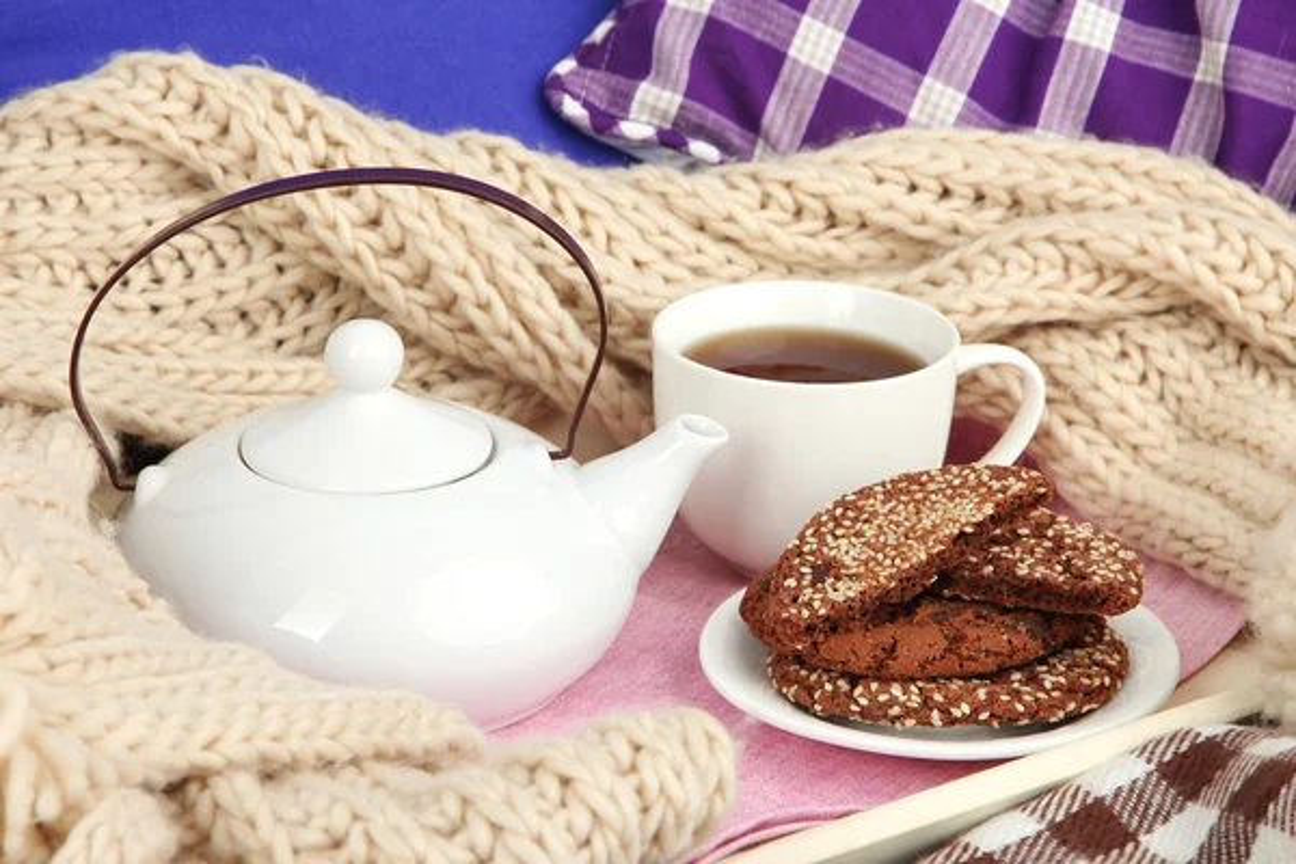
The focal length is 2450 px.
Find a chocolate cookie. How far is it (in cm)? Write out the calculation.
Position in the image: (966, 696)
Edges: (789, 700), (1126, 675)
Apparent size = √((1126 − 789)² + (700 − 675)²) = 338 px
Physical size ≈ 9.7 cm
Depth = focal length × physical size ÷ apparent size = 2450 × 9.7 ÷ 338 = 70.3 cm
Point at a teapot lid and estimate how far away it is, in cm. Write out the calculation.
Position in the image: (366, 426)
Edges: (245, 430), (489, 428)
Apparent size = √((489 − 245)² + (430 − 428)²) = 244 px
Physical size ≈ 7.2 cm
Depth = focal length × physical size ÷ apparent size = 2450 × 7.2 ÷ 244 = 72.3 cm
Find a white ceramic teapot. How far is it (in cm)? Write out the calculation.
Position in the image: (400, 519)
Edges: (102, 454), (646, 564)
Apparent size = √((646 − 102)² + (564 − 454)²) = 555 px
Physical size ≈ 16.2 cm
Depth = focal length × physical size ÷ apparent size = 2450 × 16.2 ÷ 555 = 71.5 cm
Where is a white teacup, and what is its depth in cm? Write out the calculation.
Position in the image: (817, 415)
Edges: (657, 420), (1037, 368)
Apparent size = √((1037 − 657)² + (420 − 368)²) = 384 px
Physical size ≈ 12.5 cm
Depth = focal length × physical size ÷ apparent size = 2450 × 12.5 ÷ 384 = 79.8 cm
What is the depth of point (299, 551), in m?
0.700
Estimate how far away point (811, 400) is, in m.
0.776
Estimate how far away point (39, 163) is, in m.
0.833
